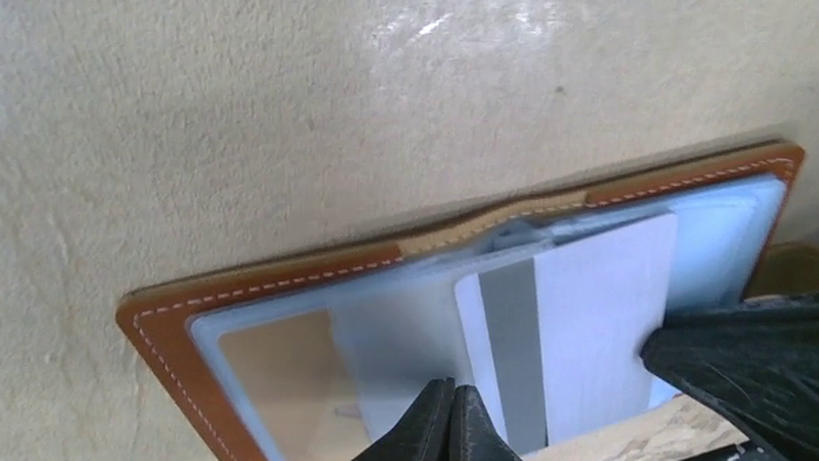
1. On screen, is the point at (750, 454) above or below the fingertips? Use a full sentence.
The point at (750, 454) appears below the fingertips in the camera image.
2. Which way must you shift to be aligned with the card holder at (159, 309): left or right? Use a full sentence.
Horizontally, the card holder is offset from the gripper to the left.
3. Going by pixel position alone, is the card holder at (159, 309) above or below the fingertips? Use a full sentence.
The card holder at (159, 309) appears above the fingertips in the picture.
